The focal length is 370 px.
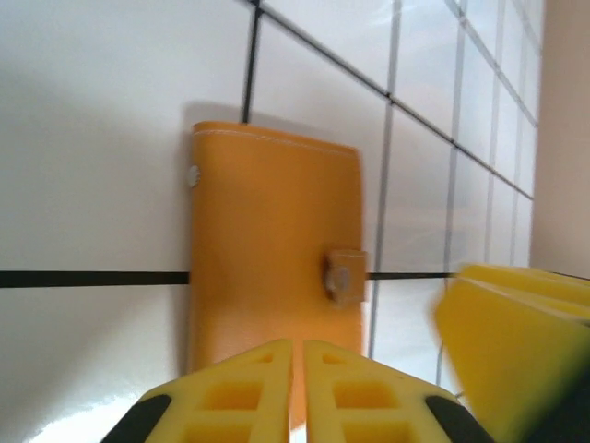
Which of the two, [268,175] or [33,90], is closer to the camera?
[33,90]

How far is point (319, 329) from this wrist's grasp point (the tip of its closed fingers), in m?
0.044

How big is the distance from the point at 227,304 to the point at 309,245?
38 millimetres

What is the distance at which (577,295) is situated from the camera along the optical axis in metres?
0.109

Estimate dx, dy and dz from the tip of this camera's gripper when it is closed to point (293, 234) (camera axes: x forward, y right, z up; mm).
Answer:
(34, -1, 30)

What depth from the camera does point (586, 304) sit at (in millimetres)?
107

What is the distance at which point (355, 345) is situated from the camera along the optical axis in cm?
15.2

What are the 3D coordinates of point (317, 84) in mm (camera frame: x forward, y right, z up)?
(159, 11, 61)

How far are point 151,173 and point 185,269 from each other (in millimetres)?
31

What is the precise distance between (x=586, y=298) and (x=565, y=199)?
1.642 feet

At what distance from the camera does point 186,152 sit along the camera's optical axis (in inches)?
4.52

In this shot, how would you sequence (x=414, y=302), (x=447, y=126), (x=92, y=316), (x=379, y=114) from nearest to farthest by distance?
1. (x=92, y=316)
2. (x=379, y=114)
3. (x=414, y=302)
4. (x=447, y=126)

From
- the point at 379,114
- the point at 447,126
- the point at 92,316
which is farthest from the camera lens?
the point at 447,126

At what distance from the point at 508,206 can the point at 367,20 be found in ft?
0.991

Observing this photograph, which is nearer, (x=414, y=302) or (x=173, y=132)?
(x=173, y=132)

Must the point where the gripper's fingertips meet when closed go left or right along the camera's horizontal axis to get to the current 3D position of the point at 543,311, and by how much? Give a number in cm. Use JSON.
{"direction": "right", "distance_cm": 5.3}

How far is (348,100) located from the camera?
176 millimetres

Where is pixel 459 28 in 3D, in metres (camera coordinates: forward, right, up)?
(0.279, 0.128, 0.151)

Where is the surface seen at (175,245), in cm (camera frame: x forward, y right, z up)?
(11.3, -3.6, -0.7)

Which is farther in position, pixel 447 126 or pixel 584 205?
pixel 584 205

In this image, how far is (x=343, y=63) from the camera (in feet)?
0.567

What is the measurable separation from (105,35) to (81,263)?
0.061m

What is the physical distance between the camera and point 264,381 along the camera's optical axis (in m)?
0.071

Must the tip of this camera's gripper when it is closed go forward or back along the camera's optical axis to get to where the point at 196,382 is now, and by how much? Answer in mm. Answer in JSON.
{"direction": "back", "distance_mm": 24}

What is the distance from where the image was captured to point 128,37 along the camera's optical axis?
10.1 centimetres

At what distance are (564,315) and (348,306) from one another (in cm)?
7.8

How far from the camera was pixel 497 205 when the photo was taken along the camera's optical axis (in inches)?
14.47
